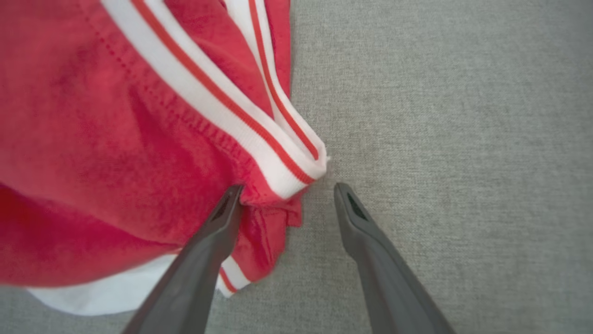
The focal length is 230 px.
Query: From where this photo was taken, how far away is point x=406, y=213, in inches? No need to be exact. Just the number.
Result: 4
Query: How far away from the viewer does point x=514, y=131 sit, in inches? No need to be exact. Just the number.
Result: 4
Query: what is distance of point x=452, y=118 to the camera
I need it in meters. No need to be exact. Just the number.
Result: 0.11
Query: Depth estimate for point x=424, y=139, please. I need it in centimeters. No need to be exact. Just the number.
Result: 11
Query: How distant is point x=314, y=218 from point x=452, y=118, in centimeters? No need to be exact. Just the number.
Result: 9
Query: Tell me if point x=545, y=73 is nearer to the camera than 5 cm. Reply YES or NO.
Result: NO
